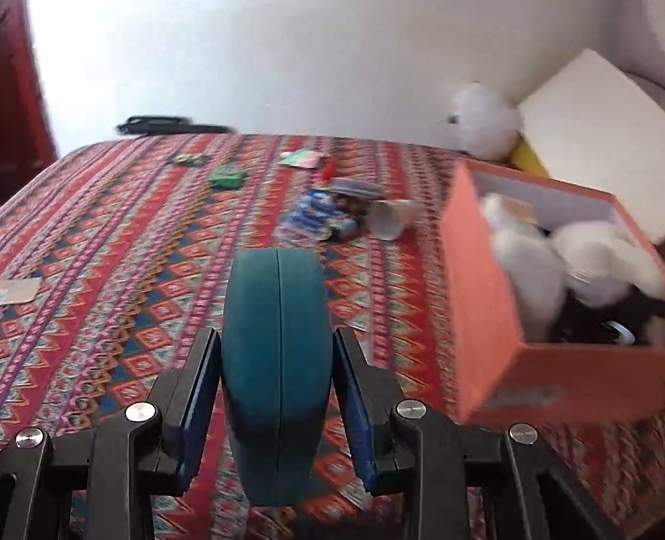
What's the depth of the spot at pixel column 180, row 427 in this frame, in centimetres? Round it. approximately 7 centimetres
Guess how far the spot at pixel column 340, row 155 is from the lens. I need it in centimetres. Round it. approximately 81 centimetres
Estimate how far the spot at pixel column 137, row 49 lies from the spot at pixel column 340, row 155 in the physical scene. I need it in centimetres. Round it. approximately 63 centimetres
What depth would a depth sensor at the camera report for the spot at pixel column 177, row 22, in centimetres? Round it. approximately 75 centimetres
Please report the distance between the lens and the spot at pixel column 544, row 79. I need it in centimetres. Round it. approximately 81 centimetres
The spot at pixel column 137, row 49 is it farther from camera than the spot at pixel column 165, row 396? yep
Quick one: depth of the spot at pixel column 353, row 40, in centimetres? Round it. approximately 80 centimetres
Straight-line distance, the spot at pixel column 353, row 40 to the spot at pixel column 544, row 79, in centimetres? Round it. approximately 53 centimetres
